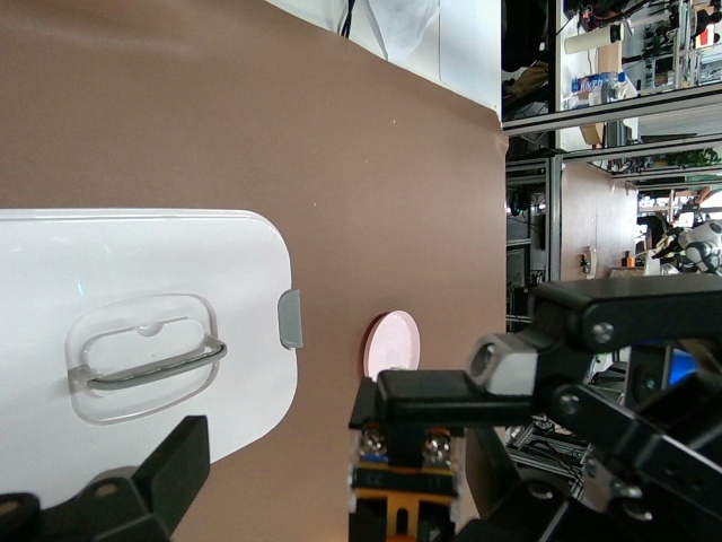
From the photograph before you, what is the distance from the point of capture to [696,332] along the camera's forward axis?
6.32 inches

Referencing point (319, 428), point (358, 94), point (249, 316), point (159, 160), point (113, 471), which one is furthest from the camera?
point (358, 94)

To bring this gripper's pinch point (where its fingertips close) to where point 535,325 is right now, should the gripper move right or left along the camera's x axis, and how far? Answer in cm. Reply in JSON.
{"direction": "right", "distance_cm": 8.0}

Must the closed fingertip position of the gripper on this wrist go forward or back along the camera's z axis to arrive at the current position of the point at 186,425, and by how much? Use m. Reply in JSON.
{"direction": "back", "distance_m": 0.025}

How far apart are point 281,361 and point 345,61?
1.826 ft

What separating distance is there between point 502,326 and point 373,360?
2.246ft

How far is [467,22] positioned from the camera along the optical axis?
1144mm

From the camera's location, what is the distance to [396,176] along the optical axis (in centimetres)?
89.6

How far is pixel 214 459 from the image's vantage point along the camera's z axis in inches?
16.33

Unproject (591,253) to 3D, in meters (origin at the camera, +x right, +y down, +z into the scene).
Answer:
(1.222, -0.120, 2.340)

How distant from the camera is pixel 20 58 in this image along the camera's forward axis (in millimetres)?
407

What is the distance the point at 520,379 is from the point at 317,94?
663mm

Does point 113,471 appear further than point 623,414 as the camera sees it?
Yes

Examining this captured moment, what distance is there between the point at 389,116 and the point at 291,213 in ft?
1.109

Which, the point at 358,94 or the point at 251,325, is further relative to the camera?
the point at 358,94

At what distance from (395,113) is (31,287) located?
740 millimetres

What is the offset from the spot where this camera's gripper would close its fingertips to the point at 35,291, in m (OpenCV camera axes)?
(-0.215, -0.051, 0.132)

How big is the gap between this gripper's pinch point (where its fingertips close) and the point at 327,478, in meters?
0.668

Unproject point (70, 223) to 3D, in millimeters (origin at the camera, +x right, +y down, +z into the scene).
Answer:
(-211, -38, 311)

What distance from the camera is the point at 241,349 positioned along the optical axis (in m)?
0.429

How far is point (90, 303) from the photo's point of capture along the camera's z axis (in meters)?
0.323

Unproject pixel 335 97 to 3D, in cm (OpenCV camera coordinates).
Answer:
(-4.9, -30.4, 74.6)

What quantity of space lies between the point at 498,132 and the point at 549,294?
4.121 feet

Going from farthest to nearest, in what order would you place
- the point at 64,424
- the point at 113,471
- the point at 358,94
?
the point at 358,94, the point at 113,471, the point at 64,424

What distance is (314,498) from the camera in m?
0.739

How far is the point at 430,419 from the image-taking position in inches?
6.02

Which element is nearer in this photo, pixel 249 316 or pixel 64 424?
pixel 64 424
